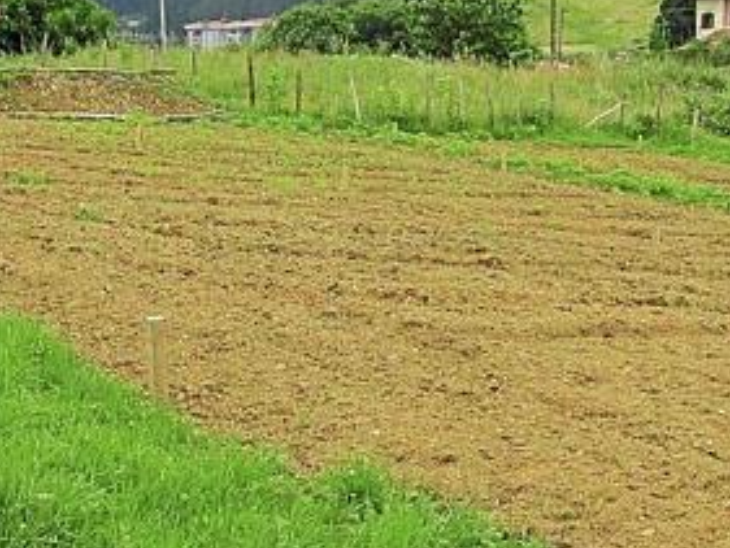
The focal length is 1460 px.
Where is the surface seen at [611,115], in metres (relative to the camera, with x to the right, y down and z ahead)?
(4.34, -2.79, 25.77)

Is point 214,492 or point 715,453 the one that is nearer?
point 214,492

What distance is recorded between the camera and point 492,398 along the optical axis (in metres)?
6.89

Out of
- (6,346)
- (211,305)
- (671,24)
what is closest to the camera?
(6,346)

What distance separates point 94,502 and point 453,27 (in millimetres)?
40373

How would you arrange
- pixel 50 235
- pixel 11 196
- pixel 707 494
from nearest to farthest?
pixel 707 494
pixel 50 235
pixel 11 196

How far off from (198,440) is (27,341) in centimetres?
151

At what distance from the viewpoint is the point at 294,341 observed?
7717 millimetres

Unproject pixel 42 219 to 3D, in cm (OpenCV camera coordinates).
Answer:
(-245, -42, 1110)

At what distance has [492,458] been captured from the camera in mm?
5909

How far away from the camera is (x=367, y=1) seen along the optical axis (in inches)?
2822

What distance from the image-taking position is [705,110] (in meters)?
27.4

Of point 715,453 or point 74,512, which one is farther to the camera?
point 715,453

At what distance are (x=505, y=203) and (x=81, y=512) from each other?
33.5 feet

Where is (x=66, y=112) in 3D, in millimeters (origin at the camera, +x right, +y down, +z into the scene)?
(-4779, -2576, 23307)

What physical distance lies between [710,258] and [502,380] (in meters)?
5.33

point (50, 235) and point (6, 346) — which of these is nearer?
point (6, 346)

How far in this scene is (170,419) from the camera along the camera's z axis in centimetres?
600

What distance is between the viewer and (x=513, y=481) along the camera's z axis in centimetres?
564

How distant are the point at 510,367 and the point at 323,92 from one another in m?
19.5

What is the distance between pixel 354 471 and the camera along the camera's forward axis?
5.43 m

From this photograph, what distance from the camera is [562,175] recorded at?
17851mm

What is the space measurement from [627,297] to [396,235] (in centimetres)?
256
